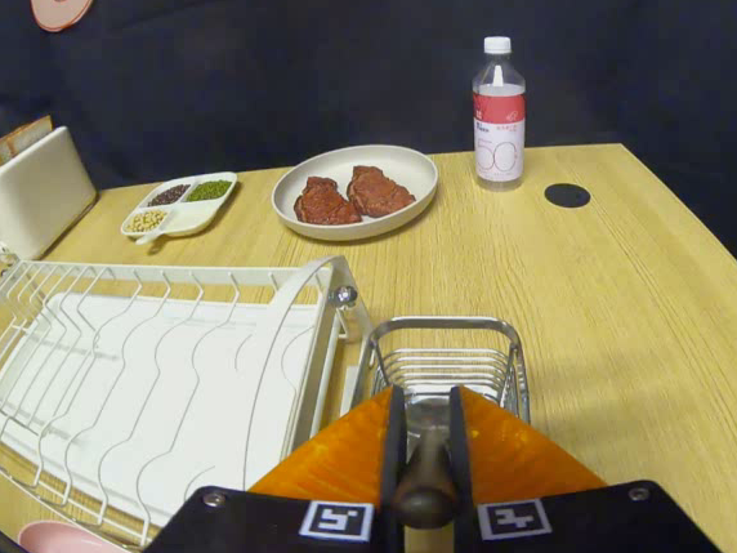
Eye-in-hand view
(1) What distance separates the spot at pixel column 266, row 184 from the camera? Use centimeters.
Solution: 53.7
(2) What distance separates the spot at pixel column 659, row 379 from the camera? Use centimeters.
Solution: 21.2
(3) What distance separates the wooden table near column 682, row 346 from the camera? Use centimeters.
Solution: 22.5
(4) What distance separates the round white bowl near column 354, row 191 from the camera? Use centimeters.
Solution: 44.9
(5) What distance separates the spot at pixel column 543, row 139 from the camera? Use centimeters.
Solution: 56.0
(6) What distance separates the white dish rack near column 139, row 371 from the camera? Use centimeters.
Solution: 28.2
